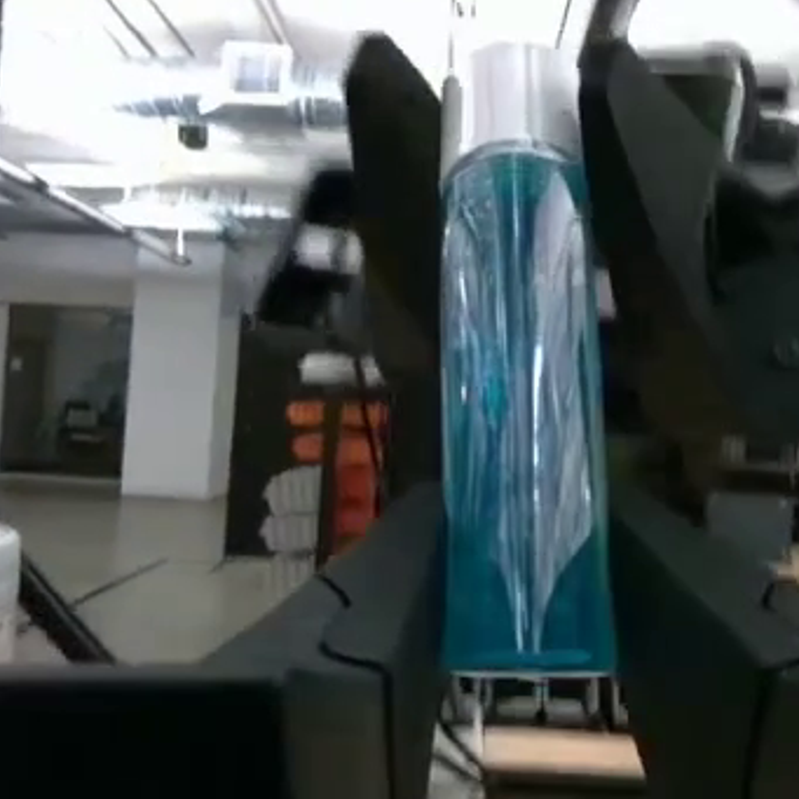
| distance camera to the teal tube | 9.5 centimeters |
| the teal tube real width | 2.0 centimeters |
